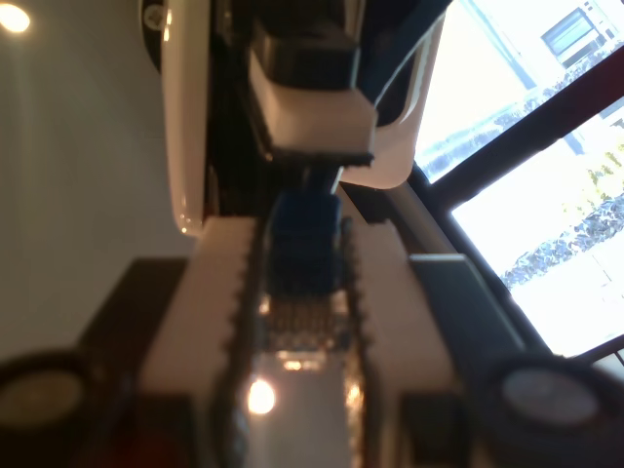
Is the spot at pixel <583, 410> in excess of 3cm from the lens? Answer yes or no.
Yes.
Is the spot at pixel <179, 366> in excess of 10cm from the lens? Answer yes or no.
No.
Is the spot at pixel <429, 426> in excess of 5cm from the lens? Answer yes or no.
Yes.
